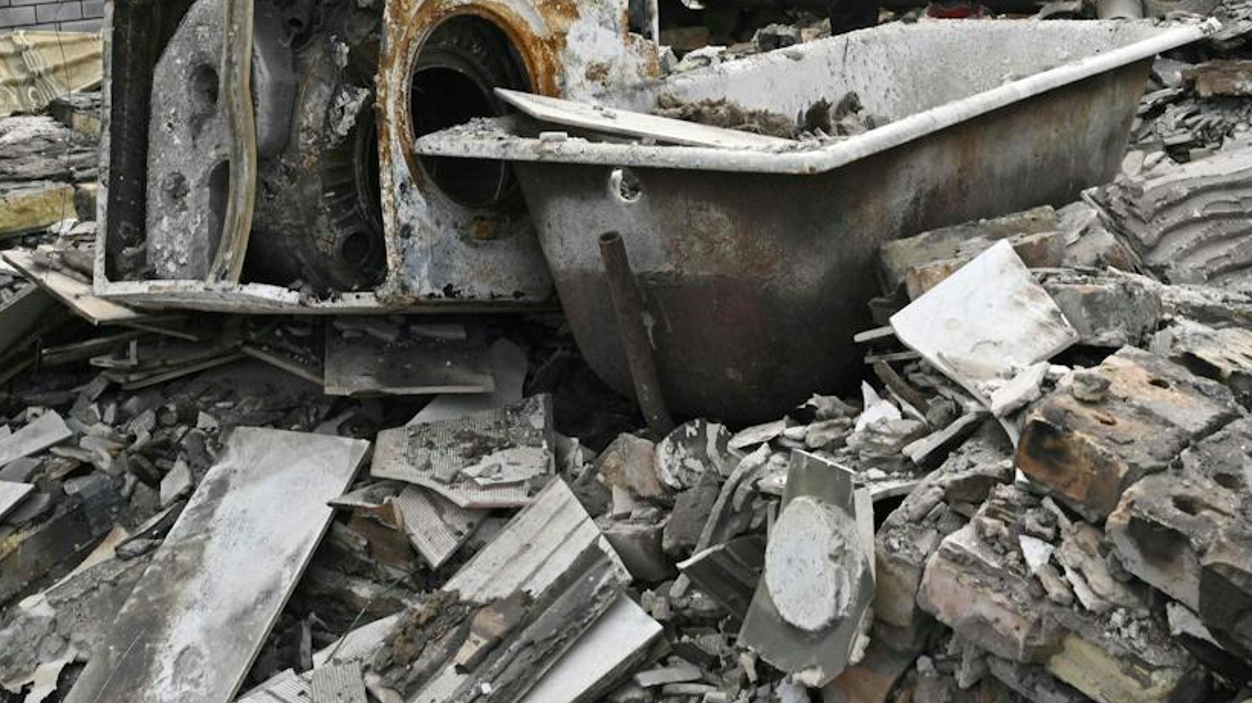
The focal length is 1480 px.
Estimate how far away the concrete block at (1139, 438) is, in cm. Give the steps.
Edges: (1035, 484), (1185, 369)
True size ≈ 28.8 cm
Apparent size = √((1185 - 1035)² + (484 - 369)²) = 189 px
Distance from the camera = focal length · true size / apparent size = 1480 · 28.8 / 189 = 225.5 cm
